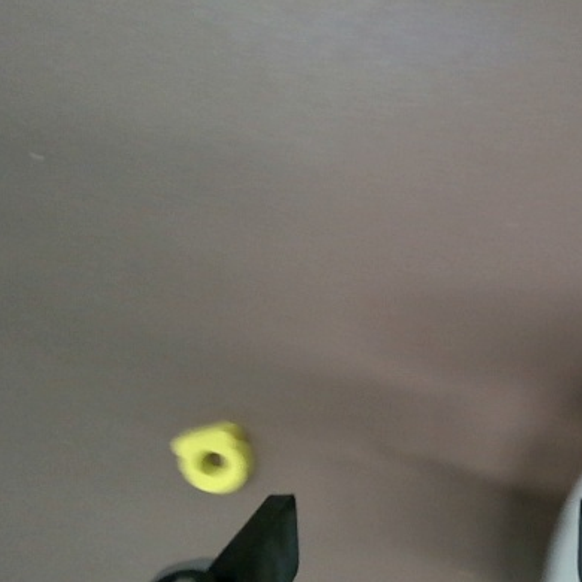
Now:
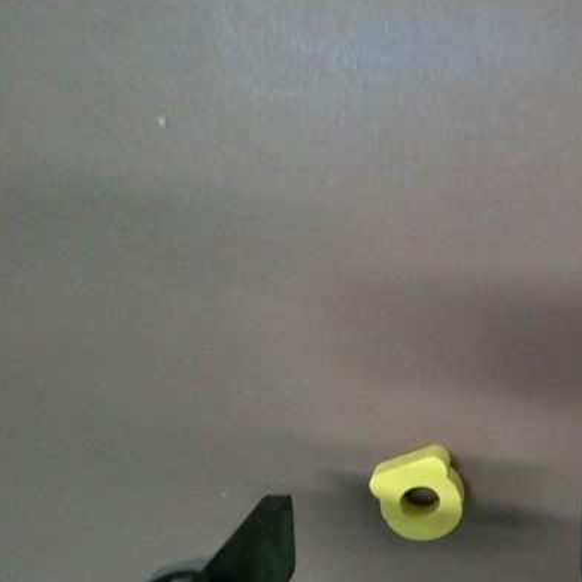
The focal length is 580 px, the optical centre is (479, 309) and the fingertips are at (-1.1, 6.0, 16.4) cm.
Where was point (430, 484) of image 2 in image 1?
[221, 452]
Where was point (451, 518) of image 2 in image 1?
[239, 480]
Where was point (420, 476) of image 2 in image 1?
[212, 445]
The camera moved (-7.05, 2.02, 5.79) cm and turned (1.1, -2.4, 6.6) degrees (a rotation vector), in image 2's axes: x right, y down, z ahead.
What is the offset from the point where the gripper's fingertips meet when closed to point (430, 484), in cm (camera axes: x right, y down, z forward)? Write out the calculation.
Match in image 1: (221, 452)
Lens distortion: small
Corrected for the turn = (221, 452) rotated by (-1.1, 2.4, -6.6) degrees = (267, 488)
Shift in x = 267 − 430 = -163 px
Pixels from centre = 267 − 479 = -212 px
Depth = (focal length × move right − pixels from centre × move ahead) ÷ shift = (580 × (-7.05) − (-212) × 5.79) ÷ (-163) = (-4089 − (-1227.48)) ÷ (-163) = -2861.52 ÷ (-163) = 17.6 cm
Right of the camera = (x − centre x) × depth ÷ focal length = (430 − 479) × 17.6 ÷ 580 = -1.5 cm
Down from the camera = (y − centre y) × depth ÷ focal length = (484 − 309) × 17.6 ÷ 580 = 5.3 cm
From the fingertips = (right, down, depth) − fingertips = (-1.5, 5.3, 17.6) − (-1.1, 6.0, 16.4) = (-0.4, -0.7, 1.2) cm
Between the fingers? maybe
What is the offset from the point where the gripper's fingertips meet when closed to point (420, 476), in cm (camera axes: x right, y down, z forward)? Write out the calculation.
Match in image 1: (212, 445)
Lens distortion: small
Corrected for the turn = (212, 445) rotated by (-1.1, 2.4, -6.6) degrees = (257, 482)
Shift in x = 257 − 420 = -163 px
Pixels from centre = 257 − 479 = -222 px
Depth = (focal length × move right − pixels from centre × move ahead) ÷ shift = (580 × (-7.05) − (-222) × 5.79) ÷ (-163) = (-4089 − (-1285.38)) ÷ (-163) = -2803.62 ÷ (-163) = 17.2 cm
Right of the camera = (x − centre x) × depth ÷ focal length = (420 − 479) × 17.2 ÷ 580 = -1.7 cm
Down from the camera = (y − centre y) × depth ÷ focal length = (476 − 309) × 17.2 ÷ 580 = 5.0 cm
From the fingertips = (right, down, depth) − fingertips = (-1.7, 5.0, 17.2) − (-1.1, 6.0, 16.4) = (-0.6, -1.0, 0.8) cm
Between the fingers? maybe
